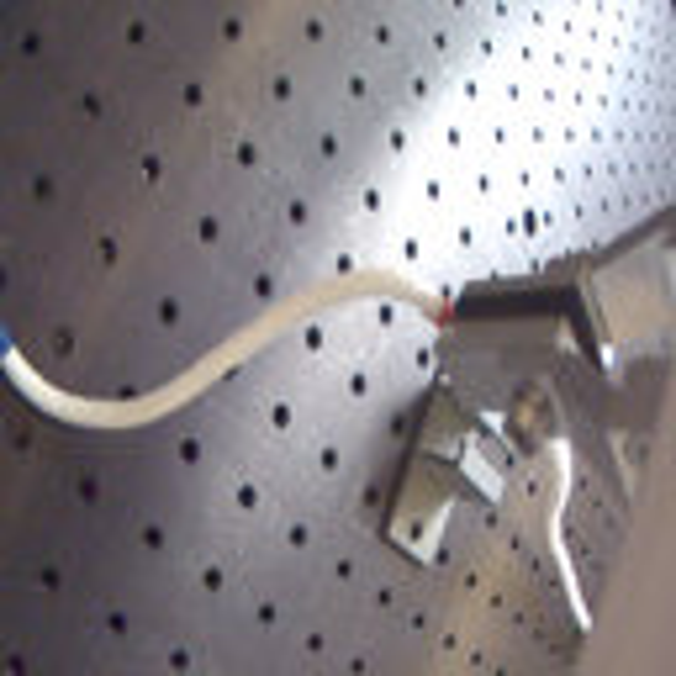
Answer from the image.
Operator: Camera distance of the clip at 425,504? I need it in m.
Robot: It's about 0.229 metres away.
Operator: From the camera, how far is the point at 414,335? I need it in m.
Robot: Looks like 0.227 metres.
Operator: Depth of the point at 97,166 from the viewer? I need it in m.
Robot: That's 0.153 metres.
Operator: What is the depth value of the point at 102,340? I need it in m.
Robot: That's 0.156 metres.
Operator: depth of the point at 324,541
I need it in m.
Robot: Around 0.204 metres.
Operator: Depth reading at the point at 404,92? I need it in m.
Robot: Estimated at 0.221 metres.
